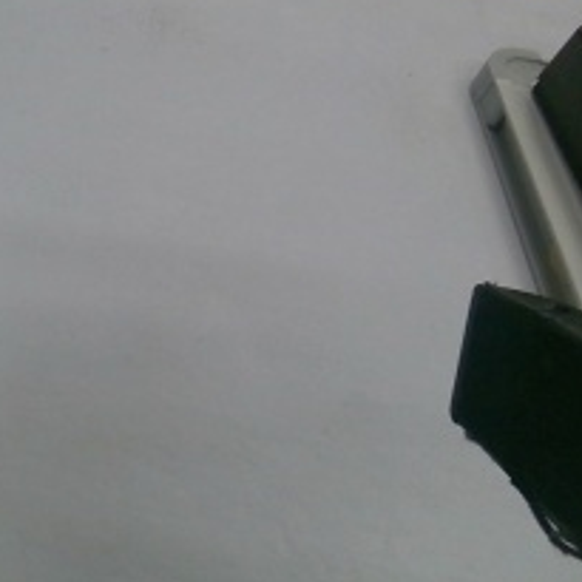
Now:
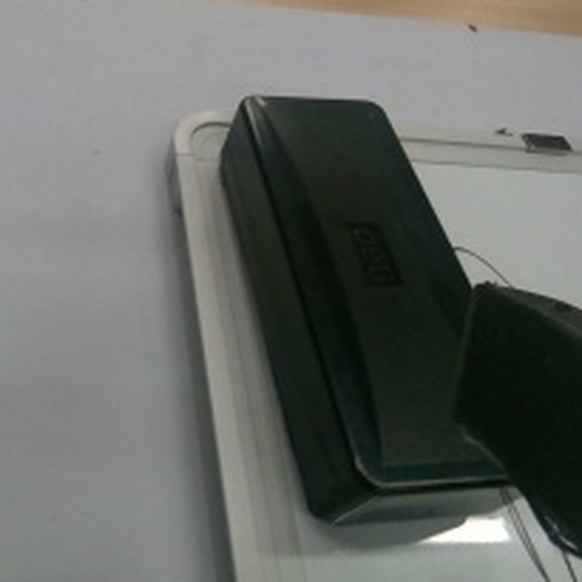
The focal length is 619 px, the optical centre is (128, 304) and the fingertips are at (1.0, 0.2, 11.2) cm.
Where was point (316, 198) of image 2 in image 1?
out of view
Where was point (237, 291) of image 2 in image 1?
[564, 185]
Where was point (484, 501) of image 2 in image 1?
out of view
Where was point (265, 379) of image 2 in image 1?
out of view
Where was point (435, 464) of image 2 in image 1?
out of view
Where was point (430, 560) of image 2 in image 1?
out of view
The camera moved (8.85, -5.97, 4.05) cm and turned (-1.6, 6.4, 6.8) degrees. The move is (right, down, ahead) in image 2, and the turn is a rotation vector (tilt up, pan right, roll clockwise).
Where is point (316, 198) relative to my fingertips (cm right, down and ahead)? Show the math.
In image 1: out of view, so can't triangulate
Depth by eye ≈ 17.4 cm
Right of the camera = (x − centre x) × depth ÷ focal length = (316 − 128) × 17.4 ÷ 619 = 5.3 cm
Down from the camera = (y − centre y) × depth ÷ focal length = (198 − 304) × 17.4 ÷ 619 = -3.0 cm
From the fingertips = (right, down, depth) − fingertips = (5.3, -3.0, 17.4) − (1.0, 0.2, 11.2) = (4.3, -3.2, 6.2) cm
Between the fingers? no
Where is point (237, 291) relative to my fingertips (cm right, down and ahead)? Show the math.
In image 1: (564, 185)
Lens distortion: small
Without the rotation = (564, 185) rotated by (1.6, -6.4, -6.8) degrees = (454, 132)
Shift in x = 454 − 237 = 217 px
Pixels from centre = 454 − 128 = 326 px
Depth = (focal length × move right − pixels from centre × move ahead) ÷ shift = (619 × 8.85 − 326 × 4.05) ÷ 217 = (5478.15 − 1320.3) ÷ 217 = 4157.85 ÷ 217 = 19.2 cm
Right of the camera = (x − centre x) × depth ÷ focal length = (237 − 128) × 19.2 ÷ 619 = 3.4 cm
Down from the camera = (y − centre y) × depth ÷ focal length = (291 − 304) × 19.2 ÷ 619 = -0.4 cm
From the fingertips = (right, down, depth) − fingertips = (3.4, -0.4, 19.2) − (1.0, 0.2, 11.2) = (2.4, -0.6, 8.0) cm
Between the fingers? no
